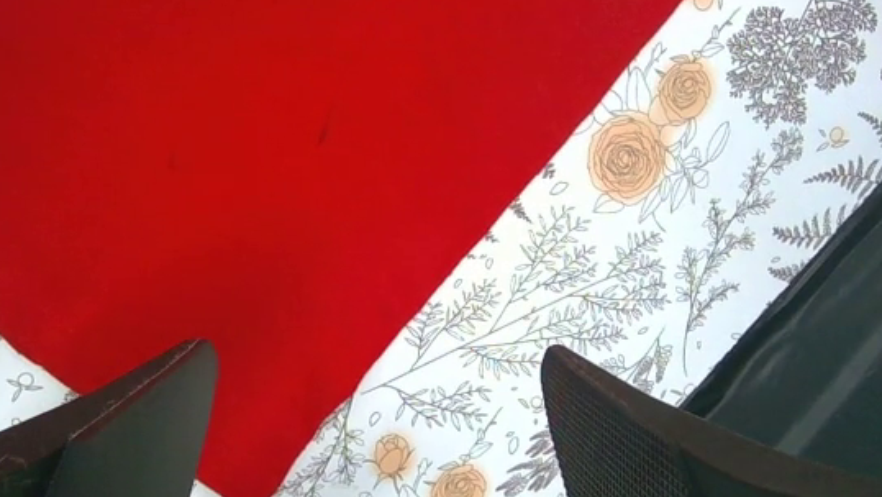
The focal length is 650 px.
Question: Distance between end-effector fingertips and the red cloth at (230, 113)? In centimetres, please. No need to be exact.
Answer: 14 cm.

